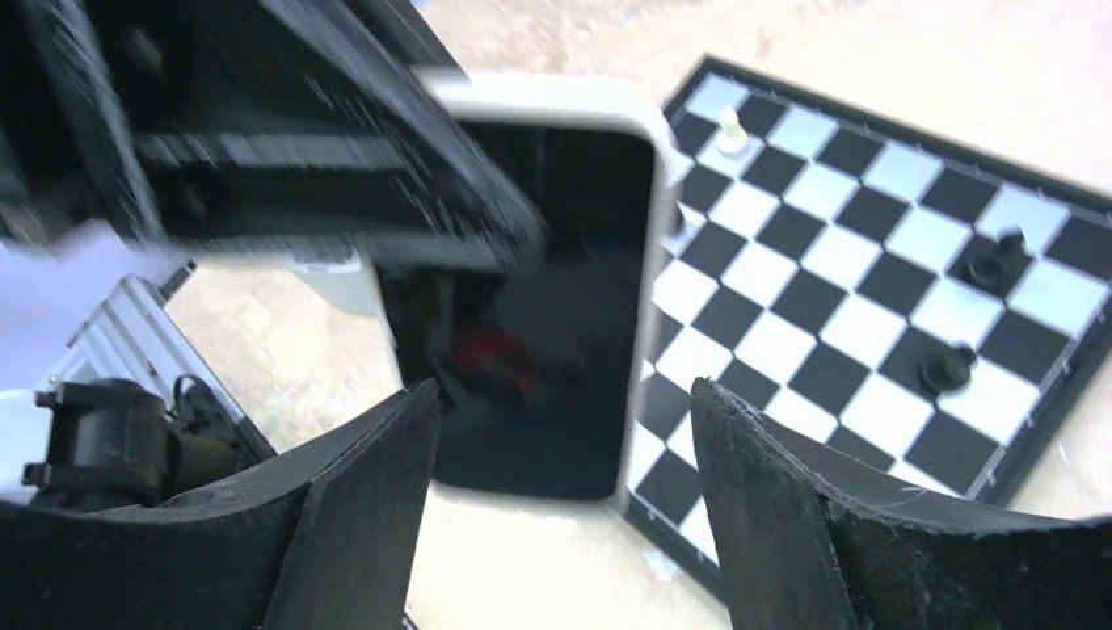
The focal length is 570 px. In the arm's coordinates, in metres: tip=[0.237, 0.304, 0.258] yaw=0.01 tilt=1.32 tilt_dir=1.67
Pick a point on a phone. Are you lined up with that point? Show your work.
Phone: pixel (526, 341)
Where the gripper would land if it went straight down: (604, 463)
Gap right in the image ≈ -0.008 m
Gap up in the image ≈ 0.022 m
Image right, in the arm's axes = (cos(yaw), sin(yaw)) = (cos(0.01), sin(0.01)) = (1.000, 0.010)
Image up, in the arm's axes = (-sin(yaw), cos(yaw)) = (-0.010, 1.000)
Move = gap right × image right + gap up × image up = -0.008 × (1.000, 0.010) + 0.022 × (-0.010, 1.000) = (-0.008, 0.022) m
New position = tip + move = (0.237, 0.304) + (-0.008, 0.022) = (0.229, 0.326) m
Distance to move = √((-0.008)² + 0.022²) = 0.023 m
Lined up (within 0.02 m)? 0.023 ≥ 0.02, so no
